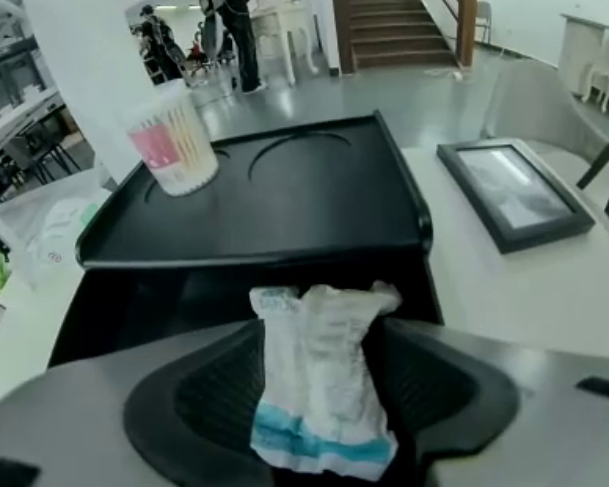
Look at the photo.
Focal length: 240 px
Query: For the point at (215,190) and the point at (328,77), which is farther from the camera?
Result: The point at (328,77)
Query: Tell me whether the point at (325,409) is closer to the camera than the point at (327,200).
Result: Yes
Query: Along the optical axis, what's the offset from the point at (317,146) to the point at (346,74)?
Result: 1920 millimetres
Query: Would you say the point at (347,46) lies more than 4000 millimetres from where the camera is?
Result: No
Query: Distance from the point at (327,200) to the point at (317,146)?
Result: 63 millimetres
